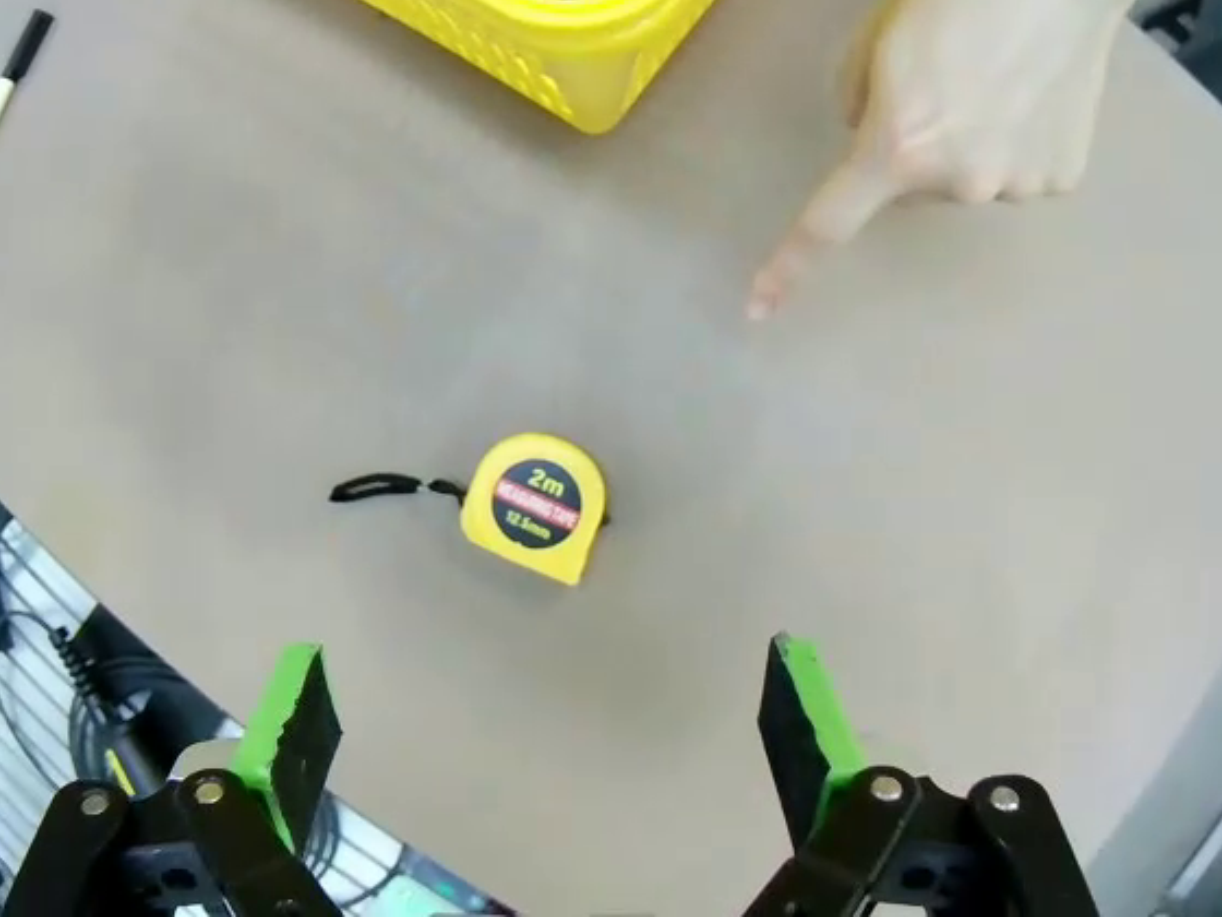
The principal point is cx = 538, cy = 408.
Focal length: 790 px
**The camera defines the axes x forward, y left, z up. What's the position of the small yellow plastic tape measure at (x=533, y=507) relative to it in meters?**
(0.341, 0.001, -0.041)

